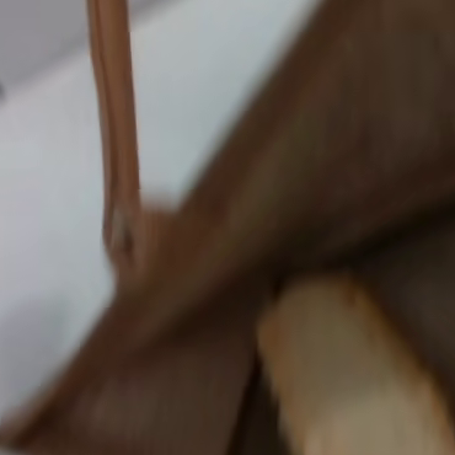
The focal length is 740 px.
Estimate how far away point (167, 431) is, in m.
0.317
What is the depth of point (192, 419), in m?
0.324
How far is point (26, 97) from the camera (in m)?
0.780
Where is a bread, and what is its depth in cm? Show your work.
Pixel: (376, 448)
Endpoints: (284, 432), (425, 371)
Span in the image = sqrt((425 - 284)^2 + (432 - 371)^2) = 154 px
Actual span: about 6.6 cm
Depth = focal length * actual span / span in the image = 740 * 6.6 / 154 = 31.7 cm
